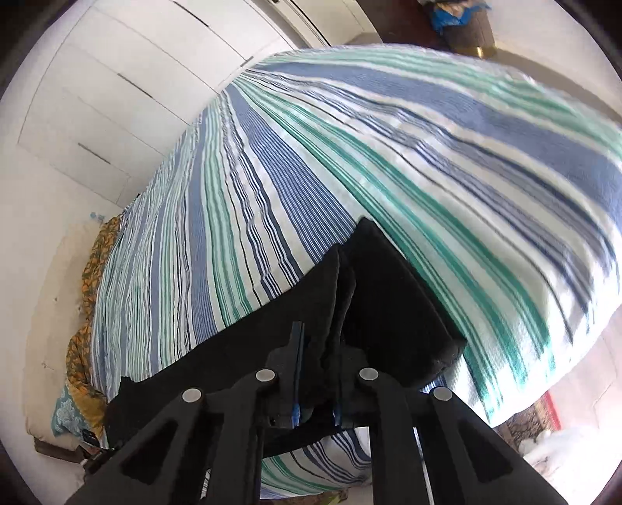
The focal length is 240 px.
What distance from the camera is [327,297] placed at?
16.0 cm

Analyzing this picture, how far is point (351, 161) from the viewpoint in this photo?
25.2 cm

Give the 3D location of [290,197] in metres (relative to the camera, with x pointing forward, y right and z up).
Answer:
(0.289, -0.025, 0.067)

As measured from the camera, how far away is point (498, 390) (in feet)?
0.280

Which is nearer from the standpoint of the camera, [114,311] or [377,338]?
[377,338]

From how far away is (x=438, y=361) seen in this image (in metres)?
0.101

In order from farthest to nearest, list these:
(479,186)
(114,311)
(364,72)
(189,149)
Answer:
(189,149), (114,311), (364,72), (479,186)

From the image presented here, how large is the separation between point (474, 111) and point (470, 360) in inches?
9.28

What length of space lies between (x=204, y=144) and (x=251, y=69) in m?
0.836

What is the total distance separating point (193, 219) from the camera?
46.2cm

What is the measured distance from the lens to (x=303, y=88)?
438mm

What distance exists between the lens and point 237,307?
26.3 cm

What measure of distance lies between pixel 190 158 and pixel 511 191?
0.930 m

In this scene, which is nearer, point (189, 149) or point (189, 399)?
point (189, 399)

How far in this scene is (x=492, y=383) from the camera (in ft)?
0.293

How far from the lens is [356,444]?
0.392 ft

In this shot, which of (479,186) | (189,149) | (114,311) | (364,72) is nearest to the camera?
(479,186)

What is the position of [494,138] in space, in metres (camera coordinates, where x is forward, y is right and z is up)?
(0.148, 0.162, 0.105)

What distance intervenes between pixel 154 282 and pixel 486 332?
619 millimetres

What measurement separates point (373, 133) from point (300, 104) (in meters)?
0.226

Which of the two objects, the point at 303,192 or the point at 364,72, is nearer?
the point at 303,192

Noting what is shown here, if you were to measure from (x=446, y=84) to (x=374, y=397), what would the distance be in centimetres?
33.6

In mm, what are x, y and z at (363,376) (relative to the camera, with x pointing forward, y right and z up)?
(74, 18, -43)
